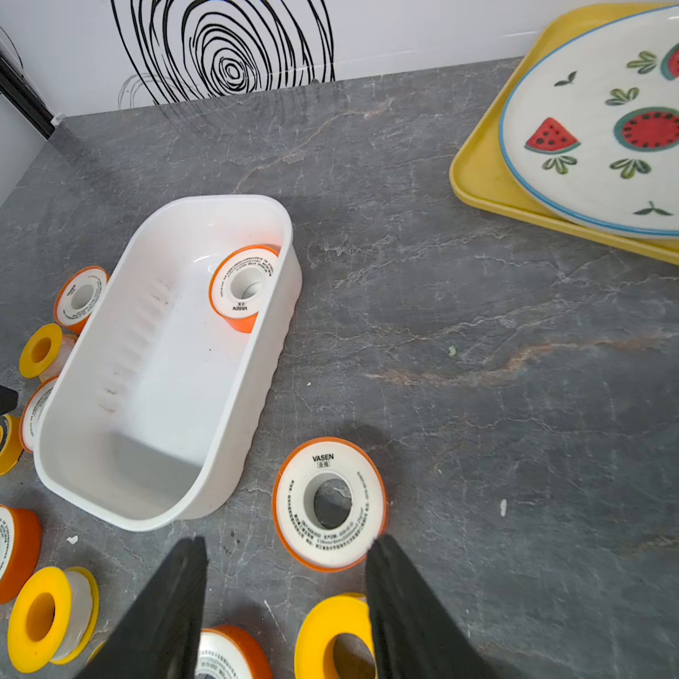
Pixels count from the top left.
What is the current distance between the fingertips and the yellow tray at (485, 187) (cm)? 30.9
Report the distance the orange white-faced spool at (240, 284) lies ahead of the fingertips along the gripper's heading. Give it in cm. 25.5
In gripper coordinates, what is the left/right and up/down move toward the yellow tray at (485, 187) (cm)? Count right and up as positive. 15.9, 5.3
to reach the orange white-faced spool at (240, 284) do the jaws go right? No
